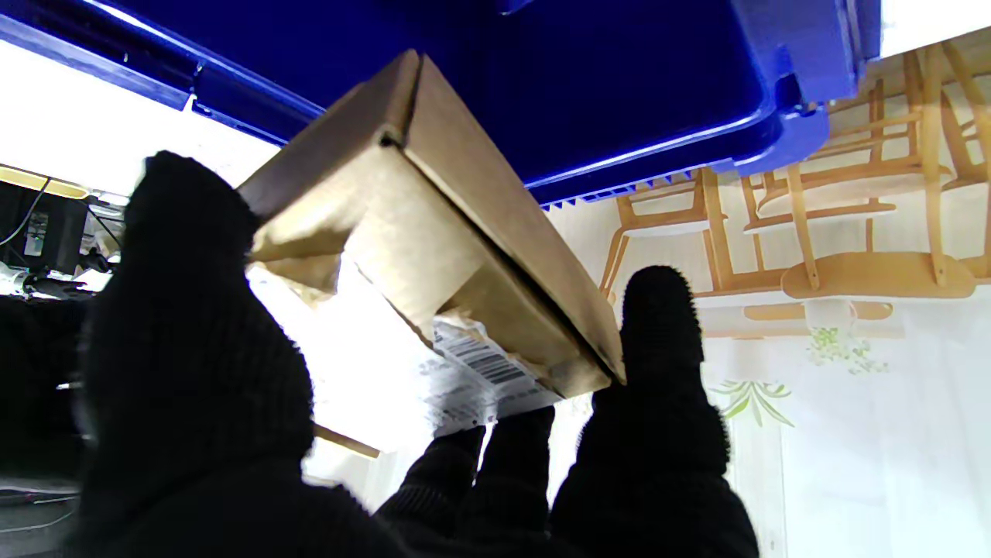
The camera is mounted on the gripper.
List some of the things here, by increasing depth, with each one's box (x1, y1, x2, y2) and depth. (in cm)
1. blue plastic bin: [0, 0, 880, 206]; 23.9 cm
2. wooden chair: [743, 301, 893, 322]; 48.0 cm
3. wooden chair: [742, 173, 897, 235]; 50.7 cm
4. wooden chair: [747, 51, 952, 232]; 52.0 cm
5. wooden chair: [600, 170, 710, 303]; 62.2 cm

